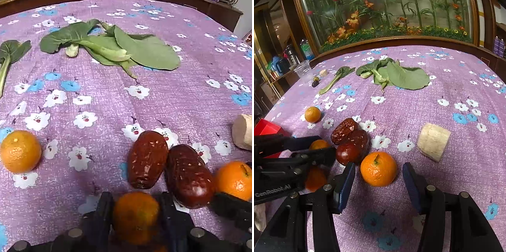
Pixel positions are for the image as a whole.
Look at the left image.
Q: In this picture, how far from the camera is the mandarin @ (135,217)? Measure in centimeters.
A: 10.0 cm
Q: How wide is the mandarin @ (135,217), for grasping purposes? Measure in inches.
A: 1.0 in
